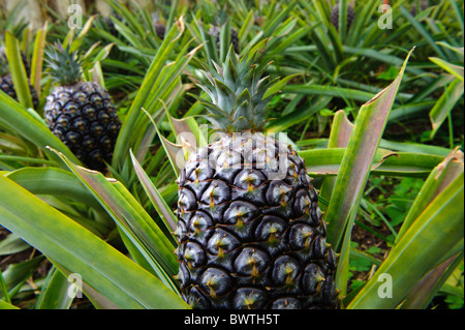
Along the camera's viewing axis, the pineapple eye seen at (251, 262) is fourteen inches out.
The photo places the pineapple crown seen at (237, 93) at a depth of fifteen inches.
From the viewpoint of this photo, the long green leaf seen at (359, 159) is fifteen inches away.
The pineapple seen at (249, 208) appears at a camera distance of fourteen inches.
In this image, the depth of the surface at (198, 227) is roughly fourteen inches.
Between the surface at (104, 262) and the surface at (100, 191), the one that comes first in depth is the surface at (104, 262).
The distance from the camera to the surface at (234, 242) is fourteen inches.
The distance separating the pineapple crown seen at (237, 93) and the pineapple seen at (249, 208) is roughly four inches.
